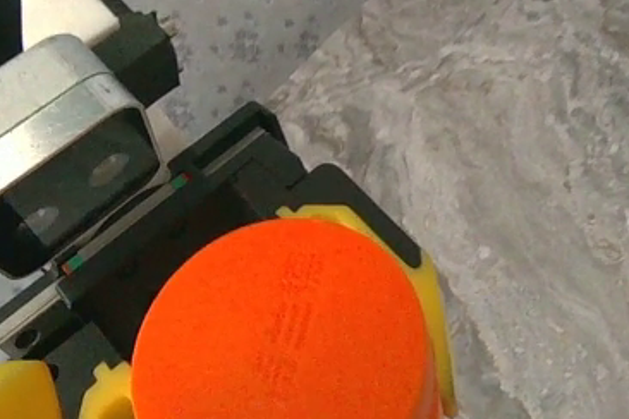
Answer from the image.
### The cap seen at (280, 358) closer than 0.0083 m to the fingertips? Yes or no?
no

